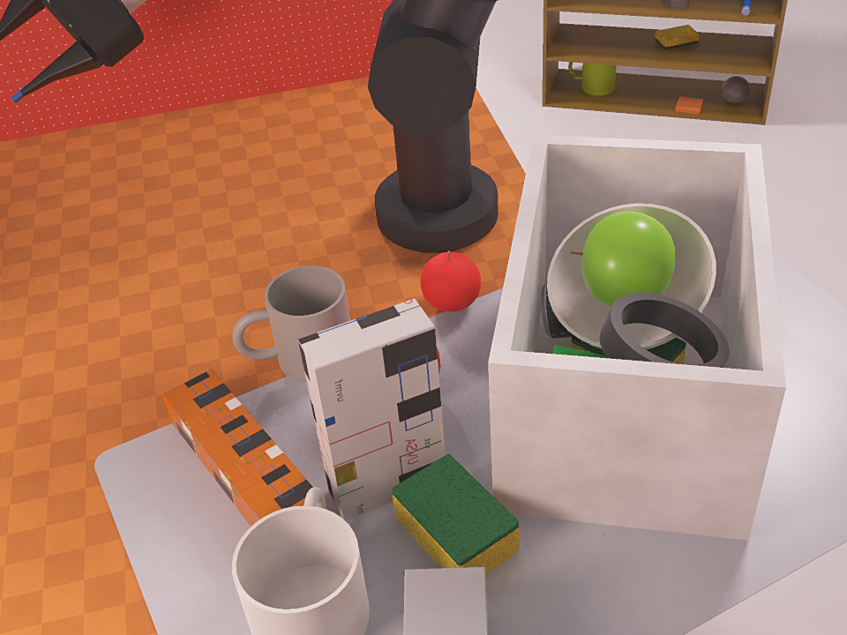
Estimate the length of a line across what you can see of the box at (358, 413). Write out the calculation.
Physical size ≈ 9.7 cm
Edge pixels: (314, 423), (439, 397)
Size in pixels = √((439 - 314)² + (423 - 397)²) = 128 px
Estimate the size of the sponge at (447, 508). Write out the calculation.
Physical size ≈ 9.7 cm
Edge pixels: (415, 473), (498, 565)
Size in pixels = √((498 - 415)² + (565 - 473)²) = 124 px
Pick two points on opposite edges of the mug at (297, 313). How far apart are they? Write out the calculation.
Physical size ≈ 10.2 cm
Edge pixels: (267, 358), (329, 269)
Size in pixels = √((329 - 267)² + (358 - 269)²) = 108 px
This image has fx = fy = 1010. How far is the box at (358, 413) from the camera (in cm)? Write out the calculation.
Depth = focal length · physical size / size in pixels = 1010 · 9.7 / 128 = 76.5 cm
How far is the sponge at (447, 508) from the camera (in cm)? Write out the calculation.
Depth = focal length · physical size / size in pixels = 1010 · 9.7 / 124 = 79.0 cm
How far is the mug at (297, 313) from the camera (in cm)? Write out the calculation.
Depth = focal length · physical size / size in pixels = 1010 · 10.2 / 108 = 95.4 cm
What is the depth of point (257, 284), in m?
1.065
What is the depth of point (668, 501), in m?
0.775
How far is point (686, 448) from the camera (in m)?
0.732
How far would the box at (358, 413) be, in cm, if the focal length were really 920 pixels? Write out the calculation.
Depth = focal length · physical size / size in pixels = 920 · 9.7 / 128 = 69.7 cm
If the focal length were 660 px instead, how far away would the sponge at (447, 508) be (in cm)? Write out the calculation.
Depth = focal length · physical size / size in pixels = 660 · 9.7 / 124 = 51.6 cm
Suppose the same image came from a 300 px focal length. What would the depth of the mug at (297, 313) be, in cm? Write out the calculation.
Depth = focal length · physical size / size in pixels = 300 · 10.2 / 108 = 28.3 cm
